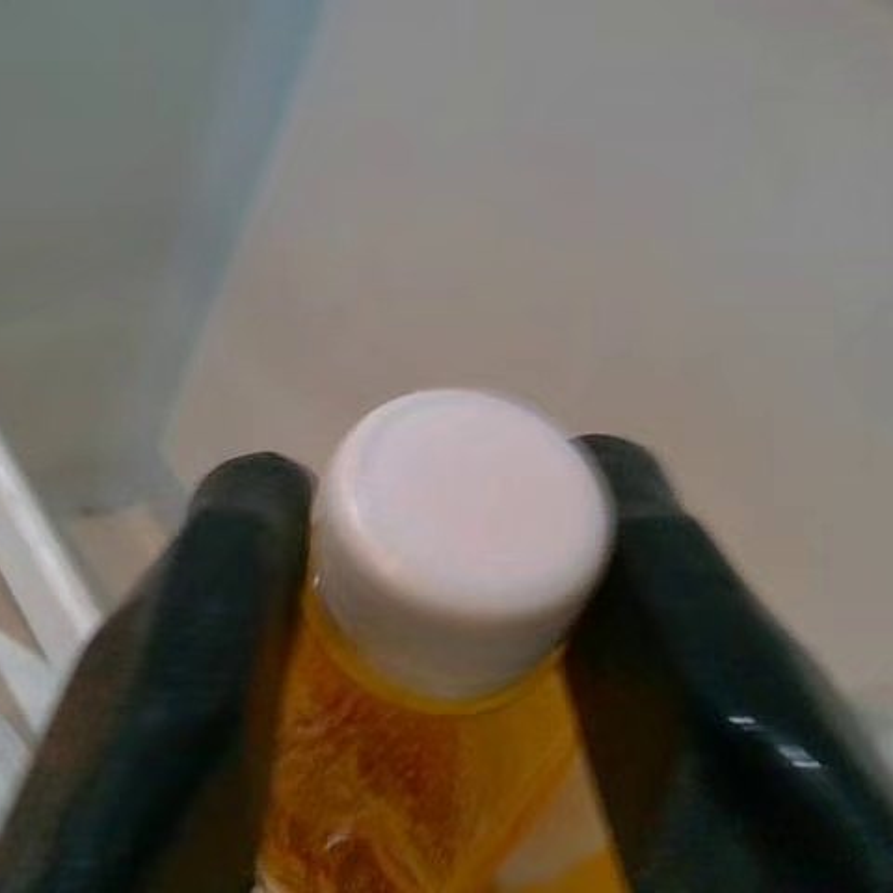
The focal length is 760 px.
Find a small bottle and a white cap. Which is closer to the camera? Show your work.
Small bottle: at (428, 771), depth ≈ 9.0 cm
White cap: at (462, 516), depth ≈ 7.0 cm
Comparison: 7.0 < 9.0
Closer: white cap
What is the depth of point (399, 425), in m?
0.08
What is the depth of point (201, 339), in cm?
22.7
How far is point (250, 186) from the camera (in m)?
0.20
